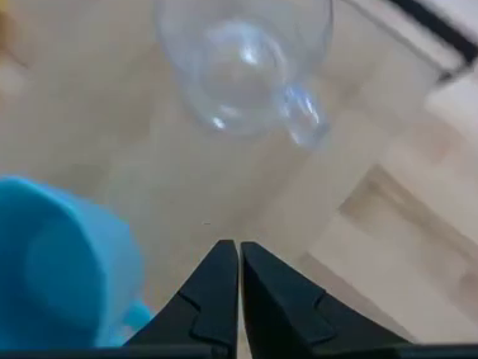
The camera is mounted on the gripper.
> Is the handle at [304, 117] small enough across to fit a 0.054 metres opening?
Yep.
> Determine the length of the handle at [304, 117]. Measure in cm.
Best guess, 3.6 centimetres.
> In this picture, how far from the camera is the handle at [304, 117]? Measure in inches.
9.6 inches, roughly.
